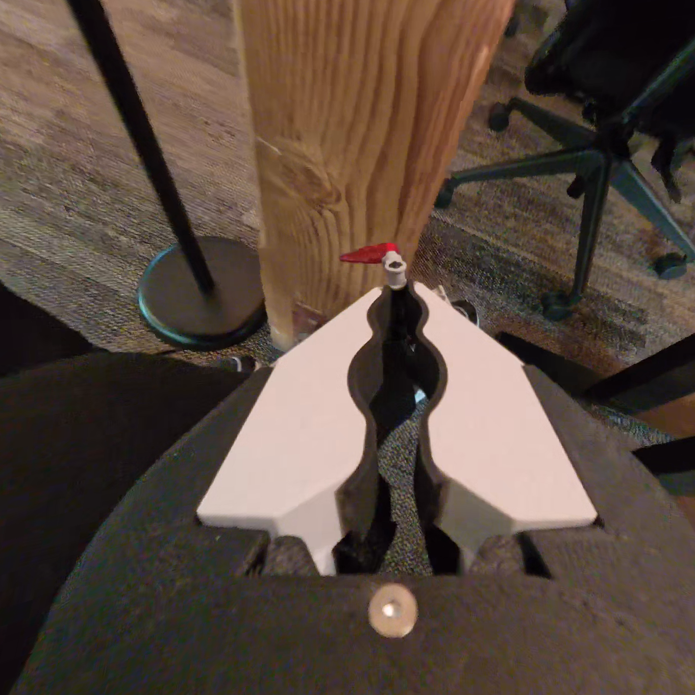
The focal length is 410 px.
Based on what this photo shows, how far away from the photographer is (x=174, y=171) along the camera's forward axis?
95.1 centimetres

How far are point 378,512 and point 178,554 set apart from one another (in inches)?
8.27

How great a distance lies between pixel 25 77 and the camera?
3.304 feet

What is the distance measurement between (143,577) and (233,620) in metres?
0.017

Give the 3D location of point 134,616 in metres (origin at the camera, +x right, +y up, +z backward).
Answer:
(-0.026, -0.034, -0.058)

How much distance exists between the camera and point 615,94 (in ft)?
1.862

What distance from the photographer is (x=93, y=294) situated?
32.20 inches

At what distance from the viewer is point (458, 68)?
0.251 m

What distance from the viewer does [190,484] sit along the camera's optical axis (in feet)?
0.241

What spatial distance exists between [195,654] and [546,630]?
0.040 metres

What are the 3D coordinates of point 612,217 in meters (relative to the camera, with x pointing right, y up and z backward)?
(0.740, 0.367, -1.036)

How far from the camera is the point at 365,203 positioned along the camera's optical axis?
15.05 inches

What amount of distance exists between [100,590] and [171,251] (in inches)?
33.66

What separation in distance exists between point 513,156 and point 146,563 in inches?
50.55

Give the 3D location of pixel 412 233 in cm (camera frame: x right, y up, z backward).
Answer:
(7.1, 12.1, -41.9)

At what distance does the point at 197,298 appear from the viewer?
0.800 meters

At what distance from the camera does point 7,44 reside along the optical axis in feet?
3.422

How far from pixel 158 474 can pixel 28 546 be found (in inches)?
3.80
